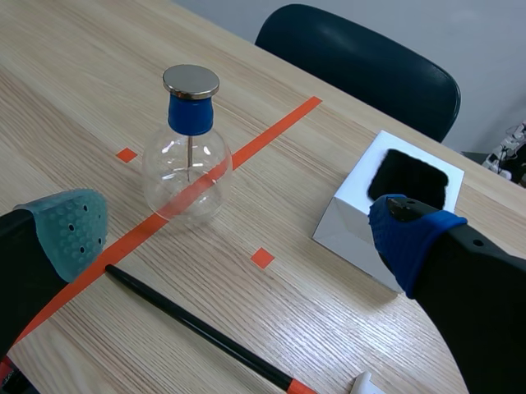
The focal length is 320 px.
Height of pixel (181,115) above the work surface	5 in.
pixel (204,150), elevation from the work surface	4 in.
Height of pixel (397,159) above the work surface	3 in.
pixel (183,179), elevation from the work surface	3 in.
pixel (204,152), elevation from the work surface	4 in.
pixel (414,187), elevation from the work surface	3 in.
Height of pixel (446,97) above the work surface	2 in.
